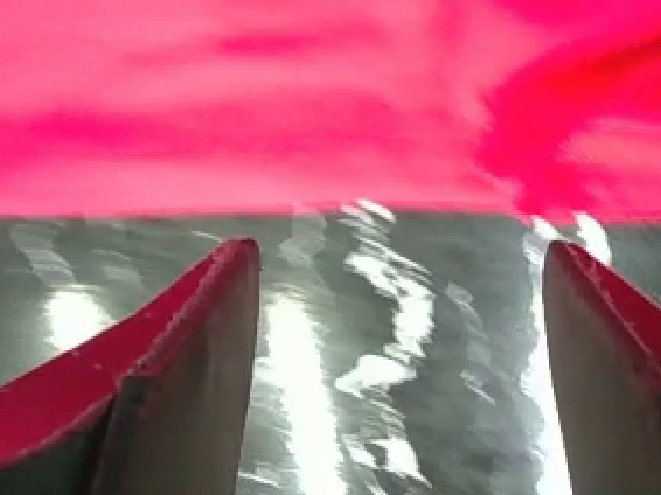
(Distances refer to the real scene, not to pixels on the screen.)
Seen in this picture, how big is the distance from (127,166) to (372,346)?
0.09m

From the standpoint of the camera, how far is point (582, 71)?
0.679 ft

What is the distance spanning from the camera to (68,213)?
265mm

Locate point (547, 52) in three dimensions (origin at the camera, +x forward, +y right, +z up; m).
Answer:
(0.207, 0.051, 0.045)

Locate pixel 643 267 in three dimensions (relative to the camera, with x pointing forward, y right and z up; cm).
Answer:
(24.5, 8.5, -0.6)

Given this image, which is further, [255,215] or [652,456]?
[255,215]

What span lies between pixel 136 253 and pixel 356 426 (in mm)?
90

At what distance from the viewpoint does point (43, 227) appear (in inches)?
10.74

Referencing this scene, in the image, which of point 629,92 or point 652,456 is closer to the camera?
point 652,456

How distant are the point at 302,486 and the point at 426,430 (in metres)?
0.05

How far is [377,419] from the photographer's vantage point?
29.9 centimetres

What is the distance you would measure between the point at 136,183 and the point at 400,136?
73 mm

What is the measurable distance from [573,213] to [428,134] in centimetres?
4.3

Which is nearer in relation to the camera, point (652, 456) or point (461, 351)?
point (652, 456)

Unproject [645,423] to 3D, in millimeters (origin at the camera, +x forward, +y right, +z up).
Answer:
(88, 30, -17)

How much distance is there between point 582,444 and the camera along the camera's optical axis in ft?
0.39

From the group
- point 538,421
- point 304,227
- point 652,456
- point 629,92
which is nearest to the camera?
point 652,456

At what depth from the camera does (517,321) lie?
26.5 cm

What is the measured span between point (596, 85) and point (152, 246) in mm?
134

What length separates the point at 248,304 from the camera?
144 mm

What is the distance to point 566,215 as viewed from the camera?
0.772 feet

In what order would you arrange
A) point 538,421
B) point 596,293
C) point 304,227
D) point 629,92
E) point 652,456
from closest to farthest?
point 652,456
point 596,293
point 629,92
point 304,227
point 538,421

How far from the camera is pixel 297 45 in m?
0.22
